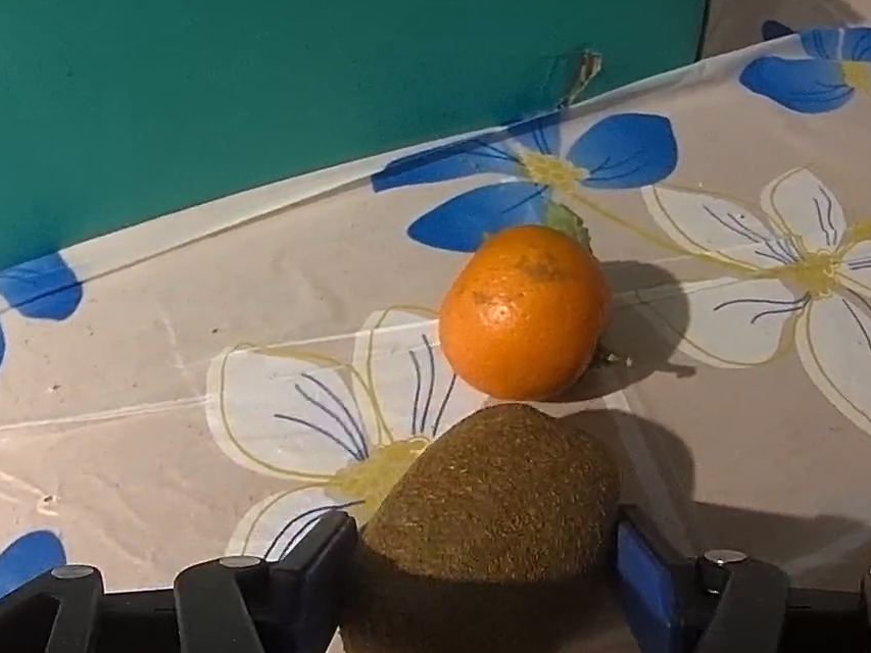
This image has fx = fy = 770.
(1) If air were blown at the teal box at (143, 9) from the photo's middle outward, which way would the teal box at (143, 9) be pushed, right or left?
Solution: Left.
(2) Claim one: the orange at (528, 308) is bigger than the teal box at (143, 9). Claim two: the teal box at (143, 9) is bigger than the orange at (528, 308). Which claim is false, claim two or claim one?
Solution: Claim one.
